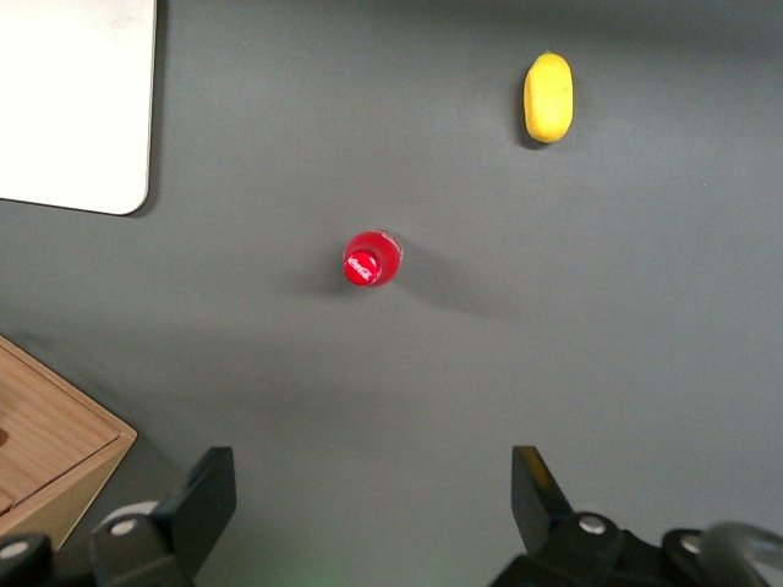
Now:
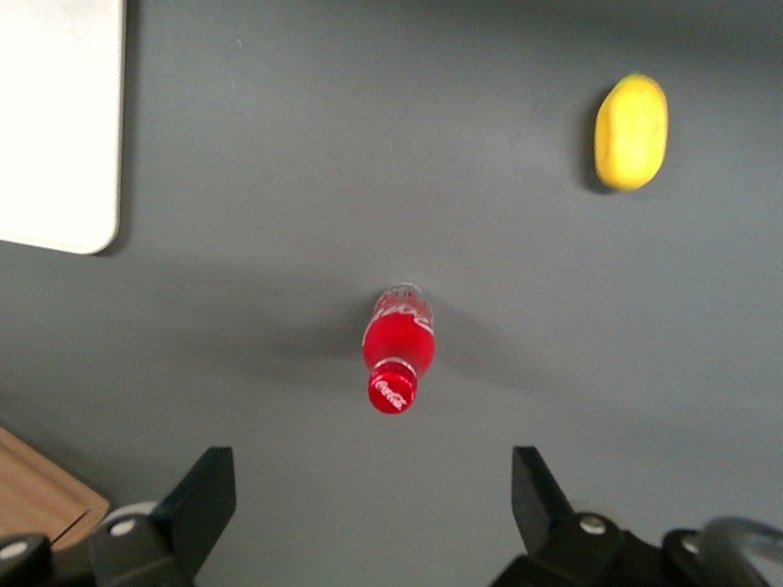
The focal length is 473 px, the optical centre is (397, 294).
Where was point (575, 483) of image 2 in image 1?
[532, 396]
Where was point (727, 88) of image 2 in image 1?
[622, 63]
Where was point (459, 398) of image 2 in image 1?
[429, 324]
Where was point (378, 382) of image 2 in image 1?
[352, 260]
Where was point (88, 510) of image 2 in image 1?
[120, 436]
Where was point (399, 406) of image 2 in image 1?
[367, 278]
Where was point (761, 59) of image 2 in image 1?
[645, 41]
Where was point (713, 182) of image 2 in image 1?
[620, 136]
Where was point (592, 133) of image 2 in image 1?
[522, 102]
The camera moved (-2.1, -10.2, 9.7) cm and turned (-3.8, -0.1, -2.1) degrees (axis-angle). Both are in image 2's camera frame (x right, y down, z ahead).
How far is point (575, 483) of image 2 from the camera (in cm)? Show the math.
In image 1: (532, 396)
Lens distortion: small
Without the rotation = (532, 396) rotated by (3.8, 0.1, 2.1) degrees = (528, 368)
Disparity in y = 368 - 483 = -115 px
Pixels from centre = 368 - 294 = 74 px
Depth = (focal length · move down - pixels from centre · move ahead) / disparity = (473 · (-10.2) - 74 · 9.7) / (-115) = (-4824.6 - 717.8) / (-115) = -5542.4 / (-115) = 48.2 cm
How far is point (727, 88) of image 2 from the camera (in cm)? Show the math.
In image 1: (622, 63)
Lens distortion: small
Without the rotation = (622, 63) rotated by (3.8, 0.1, 2.1) degrees = (640, 31)
Disparity in x = 640 - 727 = -87 px
Pixels from centre = 640 - 397 = 243 px
Depth = (focal length · move right - pixels from centre · move ahead) / disparity = (473 · (-2.1) - 243 · 9.7) / (-87) = (-993.3 - 2357.1) / (-87) = -3350.4 / (-87) = 38.5 cm
